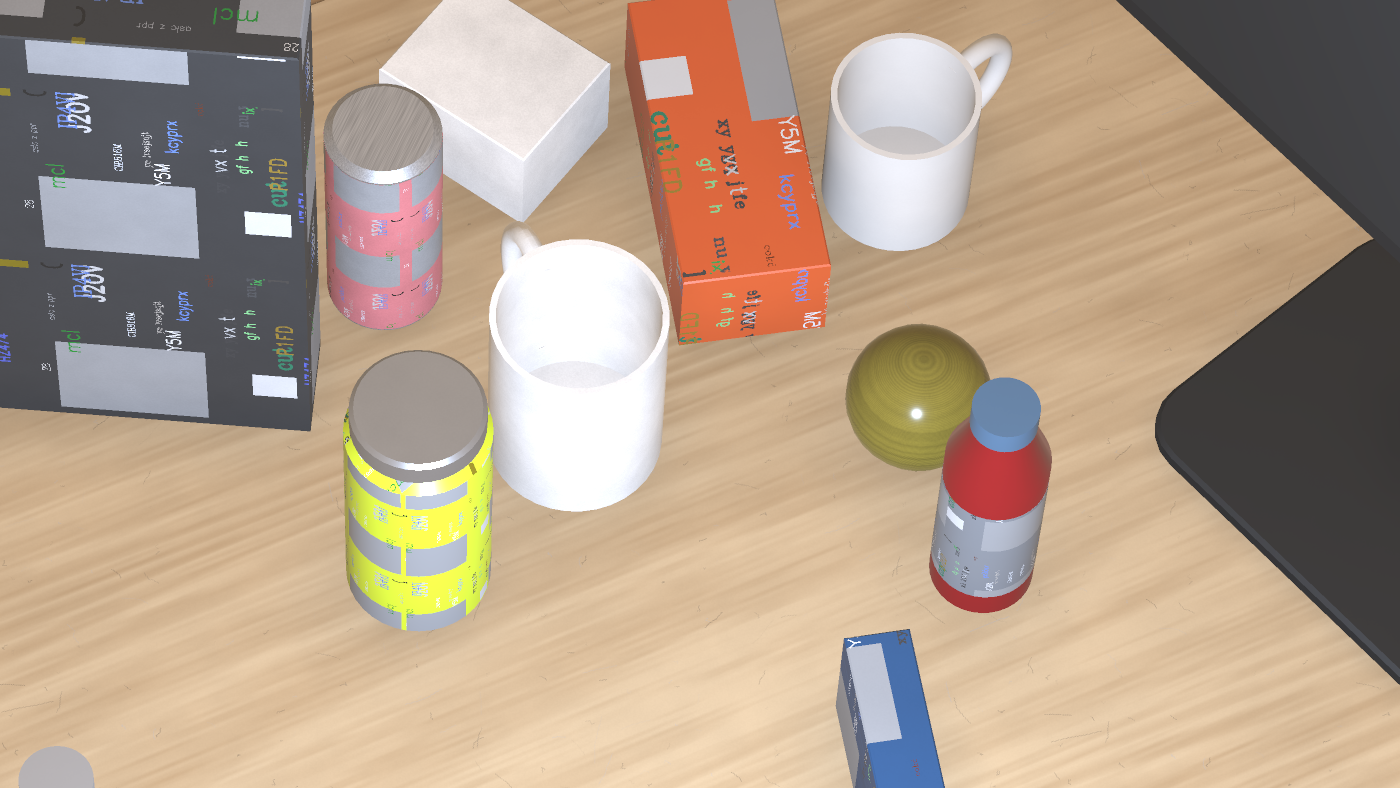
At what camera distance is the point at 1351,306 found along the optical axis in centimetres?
289.8

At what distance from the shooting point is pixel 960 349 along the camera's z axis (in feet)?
9.251

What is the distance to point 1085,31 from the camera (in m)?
2.982

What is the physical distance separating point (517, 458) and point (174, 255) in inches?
7.59

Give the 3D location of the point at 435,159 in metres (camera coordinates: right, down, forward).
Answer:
(-0.117, -0.104, 2.779)

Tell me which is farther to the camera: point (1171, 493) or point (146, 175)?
point (1171, 493)

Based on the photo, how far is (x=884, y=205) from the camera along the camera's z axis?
9.459 feet

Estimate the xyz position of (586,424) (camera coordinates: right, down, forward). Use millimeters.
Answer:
(-50, 13, 2772)

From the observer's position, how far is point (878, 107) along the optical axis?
2929 mm

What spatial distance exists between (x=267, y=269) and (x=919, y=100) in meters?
0.357

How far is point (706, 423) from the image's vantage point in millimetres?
2865

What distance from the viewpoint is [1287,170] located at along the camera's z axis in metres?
2.946

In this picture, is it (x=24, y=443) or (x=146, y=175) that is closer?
(x=146, y=175)

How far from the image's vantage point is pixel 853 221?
114.42 inches

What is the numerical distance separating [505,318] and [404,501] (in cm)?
13.9
